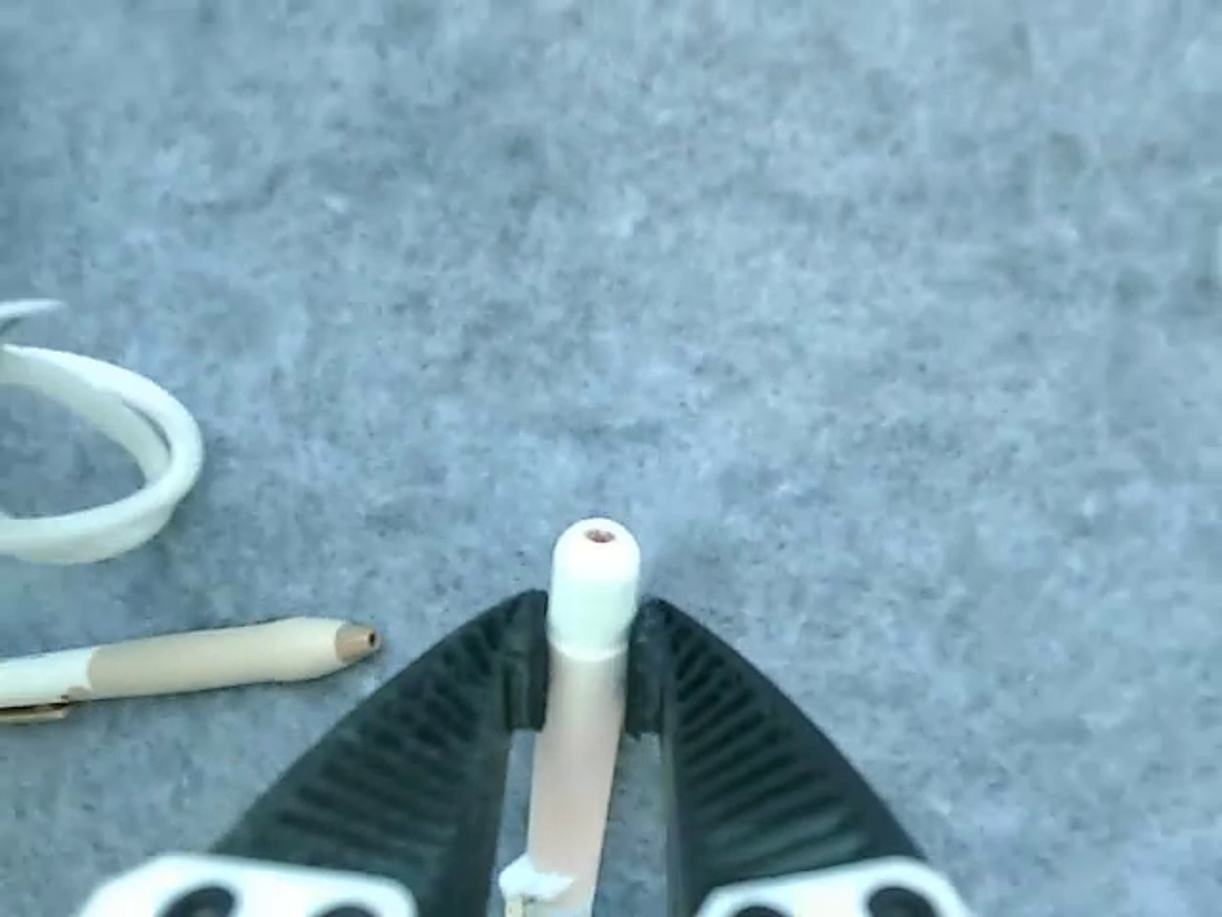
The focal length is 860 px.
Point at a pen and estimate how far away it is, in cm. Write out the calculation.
Position in the image: (294, 648)
Endpoints: (182, 633), (191, 690)
Size in pixels = √((191 - 182)² + (690 - 633)²) = 58 px
Real size ≈ 1.3 cm
Distance = focal length · real size / size in pixels = 860 · 1.3 / 58 = 19.3 cm
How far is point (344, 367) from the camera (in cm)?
19.3
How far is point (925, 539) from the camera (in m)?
0.179
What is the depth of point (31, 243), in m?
0.201
